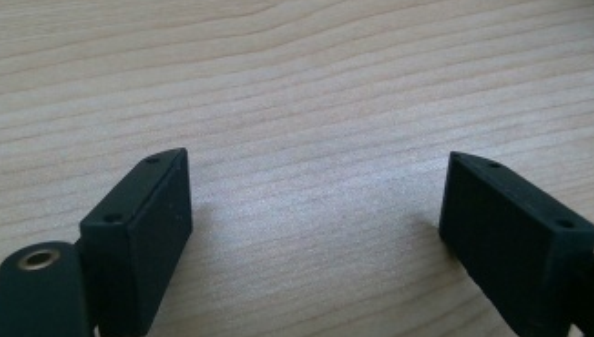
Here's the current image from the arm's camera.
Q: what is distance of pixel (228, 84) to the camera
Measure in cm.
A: Maybe 13.0 cm.
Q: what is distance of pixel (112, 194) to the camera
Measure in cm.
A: Maybe 7.2 cm.
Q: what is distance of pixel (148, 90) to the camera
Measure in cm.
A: Maybe 12.7 cm.
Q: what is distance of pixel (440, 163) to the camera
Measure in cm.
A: Maybe 12.0 cm.
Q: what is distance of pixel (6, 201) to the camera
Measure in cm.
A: Maybe 10.7 cm.
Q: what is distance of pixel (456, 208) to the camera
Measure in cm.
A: Maybe 8.8 cm.
